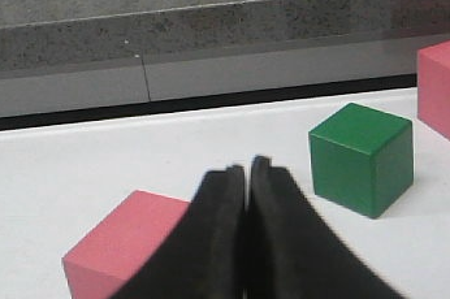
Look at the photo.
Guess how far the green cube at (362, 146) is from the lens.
Looking through the camera, the green cube at (362, 146) is about 0.392 m away.

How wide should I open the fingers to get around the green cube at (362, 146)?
The span of the green cube at (362, 146) from edge to edge is 0.071 m.

